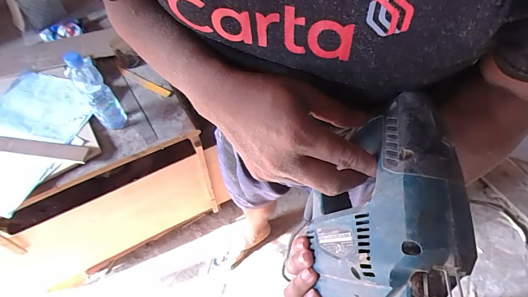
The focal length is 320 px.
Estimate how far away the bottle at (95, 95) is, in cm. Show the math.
Edges: (68, 52), (121, 128)
Actual size ≈ 23.4 cm
Apparent size = sqrt((121 - 68)^2 + (128 - 52)^2) = 93 px
Depth = focal length * actual size / apparent size = 320 * 23.4 / 93 = 80.5 cm
